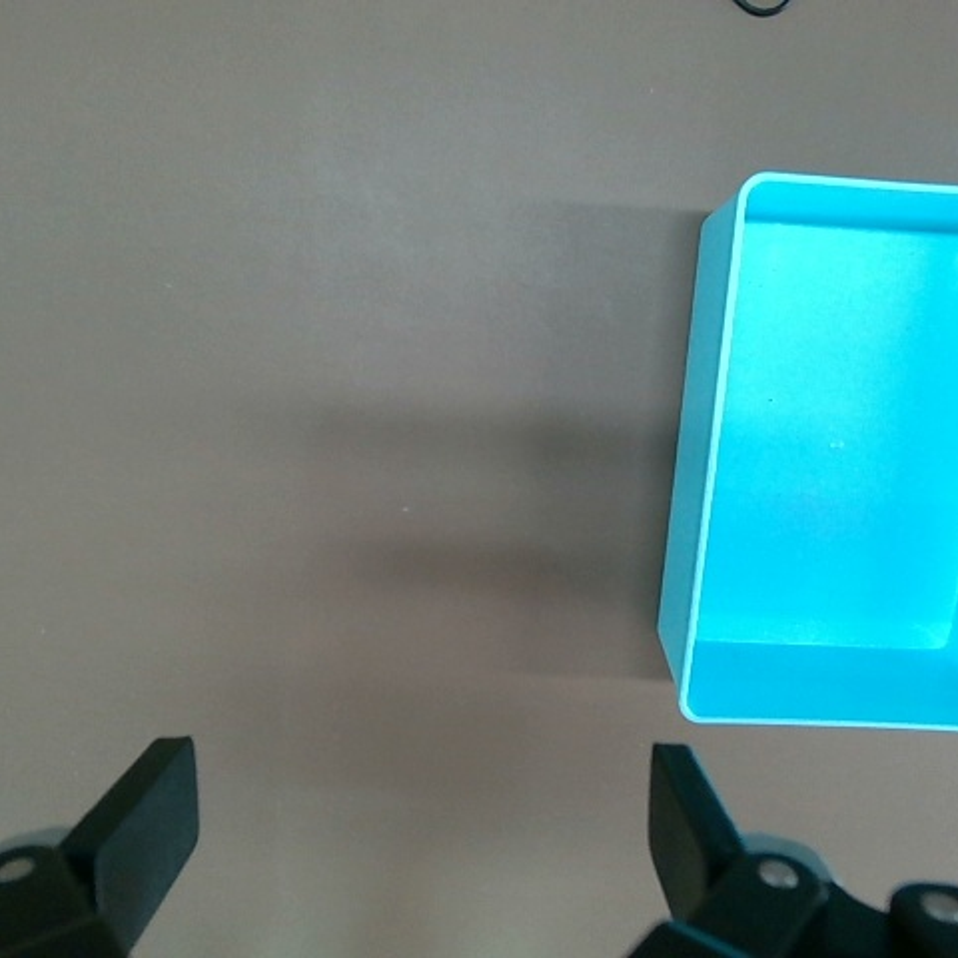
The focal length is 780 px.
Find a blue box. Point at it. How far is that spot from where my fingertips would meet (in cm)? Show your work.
Where the fingertips would meet: pixel (431, 763), depth ≈ 16.4 cm
Blue box: pixel (897, 450), depth ≈ 54.0 cm
Ahead = object depth - fingertip depth = 54.0 - 16.4 = 37.6 cm
Right of the fingertips ≈ 30.3 cm
Down from the fingertips ≈ -8.2 cm
Distance = sqrt(ahead^2 + right^2 + down^2) = sqrt(37.6^2 + 30.3^2 + (-8.2)^2) = 49.0 cm
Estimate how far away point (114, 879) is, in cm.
11.6
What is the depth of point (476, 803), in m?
0.60
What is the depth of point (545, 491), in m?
0.55
